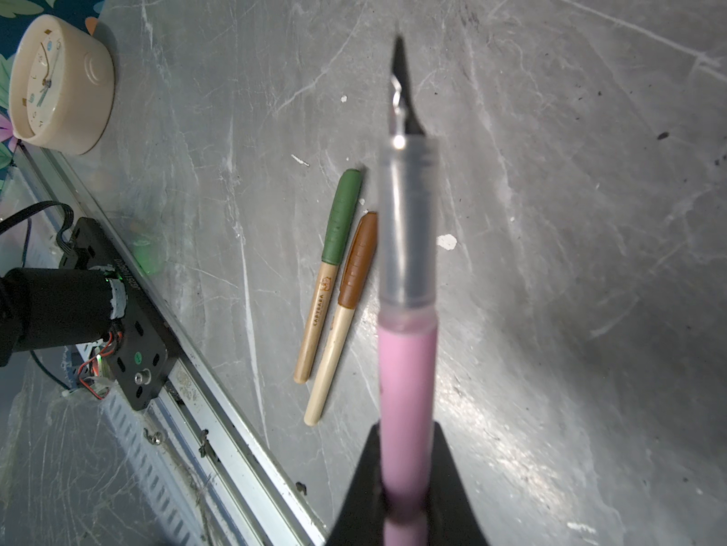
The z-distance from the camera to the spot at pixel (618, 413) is 5 in.
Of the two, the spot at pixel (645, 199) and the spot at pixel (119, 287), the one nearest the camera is the spot at pixel (645, 199).
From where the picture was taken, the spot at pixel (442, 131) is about 7 in away.
